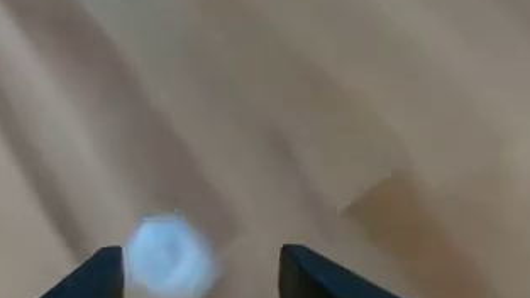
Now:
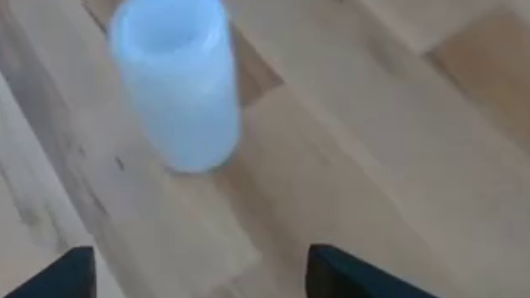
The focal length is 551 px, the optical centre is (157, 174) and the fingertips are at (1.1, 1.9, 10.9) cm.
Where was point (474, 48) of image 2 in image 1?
[378, 204]
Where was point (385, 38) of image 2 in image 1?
[317, 194]
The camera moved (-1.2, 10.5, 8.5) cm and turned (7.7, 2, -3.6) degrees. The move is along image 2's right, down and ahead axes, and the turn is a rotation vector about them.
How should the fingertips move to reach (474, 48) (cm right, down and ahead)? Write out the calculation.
In image 1: (378, 204)
Lens distortion: small
Corrected for the turn = (378, 204) rotated by (-7.7, -2, 3.6) degrees = (355, 292)
Parallax in y = 292 - 48 = 244 px
Pixels from centre = 292 - 174 = 118 px
Depth = (focal length * move down - pixels from centre * move ahead) / parallax = (551 * 10.5 - 118 * 8.5) / 244 = (5785.5 - 1003) / 244 = 4782.5 / 244 = 19.6 cm
Right of the camera = (x - centre x) * depth / focal length = (474 - 157) * 19.6 / 551 = 11.3 cm
Down from the camera = (y - centre y) * depth / focal length = (48 - 174) * 19.6 / 551 = -4.5 cm
From the fingertips = (right, down, depth) - fingertips = (11.3, -4.5, 19.6) - (1.1, 1.9, 10.9) = (10.2, -6.4, 8.7) cm
If I closed now, would that point be between the fingertips? no
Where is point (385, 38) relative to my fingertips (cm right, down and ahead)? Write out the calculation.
In image 1: (317, 194)
Lens distortion: small
Corrected for the turn = (317, 194) rotated by (-7.7, -2, 3.6) degrees = (295, 278)
Parallax in y = 278 - 38 = 240 px
Pixels from centre = 278 - 174 = 104 px
Depth = (focal length * move down - pixels from centre * move ahead) / parallax = (551 * 10.5 - 104 * 8.5) / 240 = (5785.5 - 884) / 240 = 4901.5 / 240 = 20.4 cm
Right of the camera = (x - centre x) * depth / focal length = (385 - 157) * 20.4 / 551 = 8.4 cm
Down from the camera = (y - centre y) * depth / focal length = (38 - 174) * 20.4 / 551 = -5.0 cm
From the fingertips = (right, down, depth) - fingertips = (8.4, -5.0, 20.4) - (1.1, 1.9, 10.9) = (7.3, -6.9, 9.5) cm
If I closed now, would that point be between the fingertips? no
